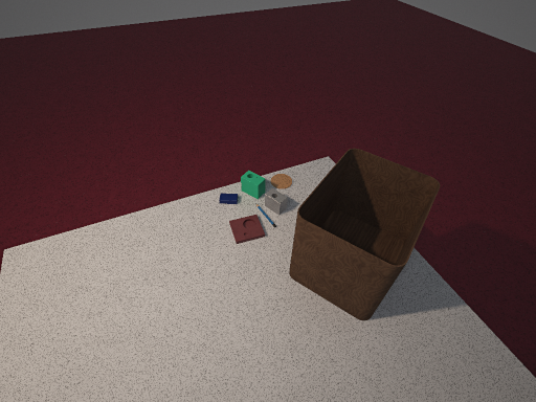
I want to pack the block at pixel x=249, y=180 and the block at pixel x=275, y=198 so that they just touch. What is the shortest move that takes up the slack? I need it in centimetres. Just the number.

4.0

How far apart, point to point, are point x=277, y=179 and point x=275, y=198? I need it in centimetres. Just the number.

17.1

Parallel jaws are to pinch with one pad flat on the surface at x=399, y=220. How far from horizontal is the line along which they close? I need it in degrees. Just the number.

0

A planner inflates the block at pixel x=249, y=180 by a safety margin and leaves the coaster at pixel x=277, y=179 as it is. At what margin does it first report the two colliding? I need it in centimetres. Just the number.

4.5

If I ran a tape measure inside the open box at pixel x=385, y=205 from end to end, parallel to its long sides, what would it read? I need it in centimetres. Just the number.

33.1

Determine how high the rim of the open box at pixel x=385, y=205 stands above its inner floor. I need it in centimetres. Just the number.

27.7

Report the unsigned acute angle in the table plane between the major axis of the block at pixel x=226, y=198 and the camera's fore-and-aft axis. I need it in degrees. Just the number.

89

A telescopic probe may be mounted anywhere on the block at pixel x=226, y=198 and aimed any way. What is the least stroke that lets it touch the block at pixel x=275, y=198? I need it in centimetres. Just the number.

10.2

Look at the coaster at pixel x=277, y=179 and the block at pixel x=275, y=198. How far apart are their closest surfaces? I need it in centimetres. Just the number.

6.5

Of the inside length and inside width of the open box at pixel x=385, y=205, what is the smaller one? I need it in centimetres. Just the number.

25.9

